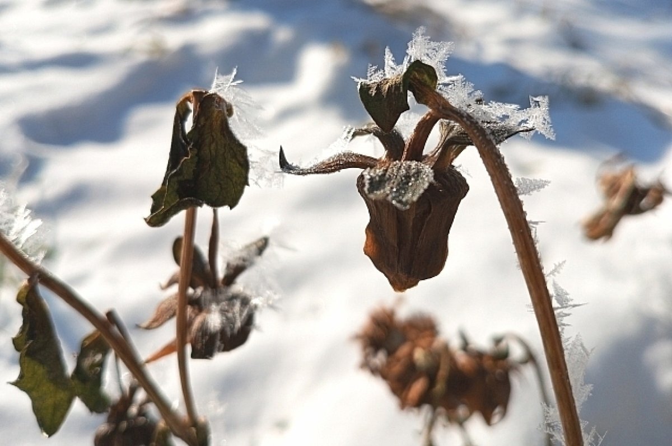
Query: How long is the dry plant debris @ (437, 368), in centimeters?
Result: 5.3 centimeters
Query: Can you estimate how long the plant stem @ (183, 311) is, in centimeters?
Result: 5.1 centimeters
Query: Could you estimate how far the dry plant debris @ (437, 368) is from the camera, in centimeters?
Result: 31.1 centimeters
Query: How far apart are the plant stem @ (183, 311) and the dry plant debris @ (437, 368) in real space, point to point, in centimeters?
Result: 11.0 centimeters
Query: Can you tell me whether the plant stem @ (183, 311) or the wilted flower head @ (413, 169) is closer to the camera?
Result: the wilted flower head
